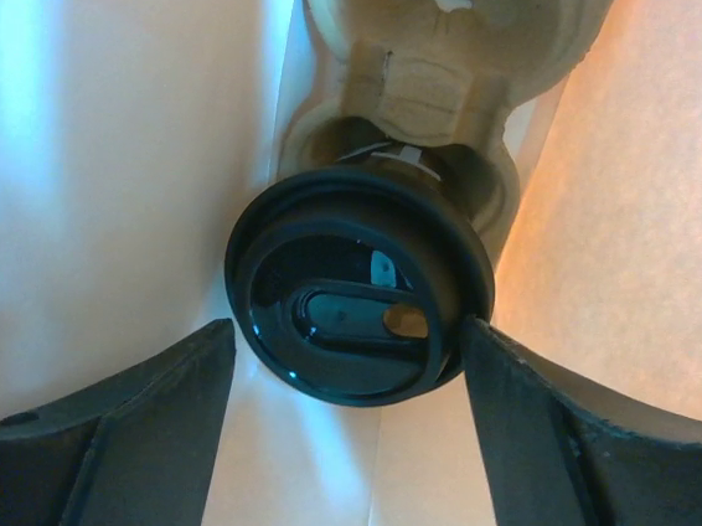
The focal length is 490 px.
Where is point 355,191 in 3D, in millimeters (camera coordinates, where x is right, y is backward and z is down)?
(1, -133, -19)

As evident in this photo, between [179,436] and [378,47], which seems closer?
[179,436]

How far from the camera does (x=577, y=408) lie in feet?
0.257

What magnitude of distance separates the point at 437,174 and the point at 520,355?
62 millimetres

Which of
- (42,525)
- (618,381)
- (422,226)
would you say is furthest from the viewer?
(618,381)

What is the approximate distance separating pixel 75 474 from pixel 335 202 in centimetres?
8.7

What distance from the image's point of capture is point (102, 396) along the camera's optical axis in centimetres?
8.5

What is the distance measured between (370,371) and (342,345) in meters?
0.011

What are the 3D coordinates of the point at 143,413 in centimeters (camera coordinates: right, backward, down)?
(-3.6, -8.5, 2.6)

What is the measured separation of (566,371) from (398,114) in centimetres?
8.5

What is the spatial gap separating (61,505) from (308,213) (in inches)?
3.35

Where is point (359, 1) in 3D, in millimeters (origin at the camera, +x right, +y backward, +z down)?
(2, -136, -73)

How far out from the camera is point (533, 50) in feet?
0.443

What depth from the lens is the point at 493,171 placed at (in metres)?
0.151

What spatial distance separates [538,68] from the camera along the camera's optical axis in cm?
13.7

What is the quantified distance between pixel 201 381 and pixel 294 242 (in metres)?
0.044

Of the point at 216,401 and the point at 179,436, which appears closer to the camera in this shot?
the point at 179,436

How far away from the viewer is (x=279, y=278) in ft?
0.454

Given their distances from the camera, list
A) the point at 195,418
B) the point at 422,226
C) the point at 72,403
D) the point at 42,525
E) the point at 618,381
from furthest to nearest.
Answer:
the point at 618,381 > the point at 422,226 > the point at 195,418 > the point at 72,403 > the point at 42,525

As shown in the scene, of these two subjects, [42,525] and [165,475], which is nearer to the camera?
[42,525]

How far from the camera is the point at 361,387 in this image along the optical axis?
0.488 ft

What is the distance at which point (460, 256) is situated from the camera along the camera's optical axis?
13.6 cm

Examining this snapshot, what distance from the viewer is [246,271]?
0.138 metres
